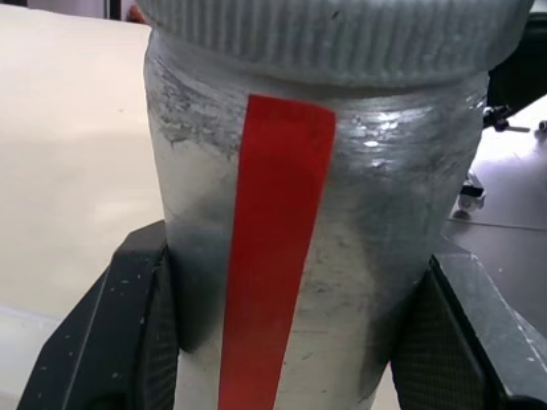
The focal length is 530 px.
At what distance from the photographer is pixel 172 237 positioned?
0.247 feet

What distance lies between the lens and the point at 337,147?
0.059m

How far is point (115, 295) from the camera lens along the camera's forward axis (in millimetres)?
70

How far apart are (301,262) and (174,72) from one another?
0.092ft

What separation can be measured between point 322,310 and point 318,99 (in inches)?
1.14

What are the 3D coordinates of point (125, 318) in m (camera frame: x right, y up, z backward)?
(-0.019, -0.015, -0.066)

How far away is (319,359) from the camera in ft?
0.253

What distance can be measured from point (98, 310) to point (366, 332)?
38 millimetres

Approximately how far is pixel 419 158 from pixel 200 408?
57 mm

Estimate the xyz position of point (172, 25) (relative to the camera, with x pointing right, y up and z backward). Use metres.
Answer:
(-0.011, 0.020, -0.058)

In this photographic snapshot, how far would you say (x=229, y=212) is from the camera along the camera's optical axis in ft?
0.211

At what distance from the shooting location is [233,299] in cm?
7.2

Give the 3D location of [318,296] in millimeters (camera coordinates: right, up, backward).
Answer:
(6, -12, -69)

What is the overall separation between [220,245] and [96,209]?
28.9 cm

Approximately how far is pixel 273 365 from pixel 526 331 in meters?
0.034

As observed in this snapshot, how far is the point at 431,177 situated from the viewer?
0.211 ft

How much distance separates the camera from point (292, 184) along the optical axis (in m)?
0.061

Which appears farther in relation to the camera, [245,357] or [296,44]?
[245,357]

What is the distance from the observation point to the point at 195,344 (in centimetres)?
8.3
